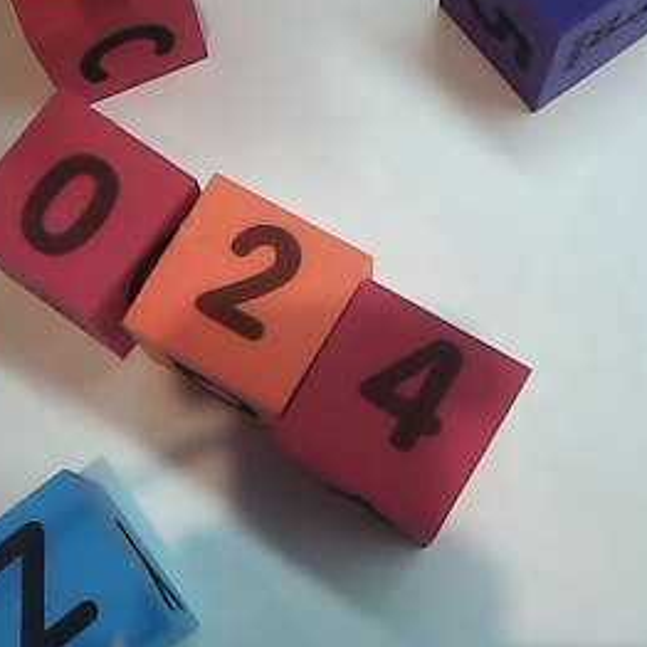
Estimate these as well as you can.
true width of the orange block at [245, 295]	2.0 in
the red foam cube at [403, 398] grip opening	1.9 in
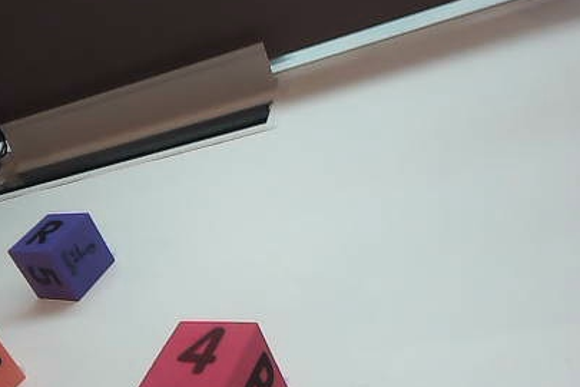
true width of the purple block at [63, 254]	2.8 in
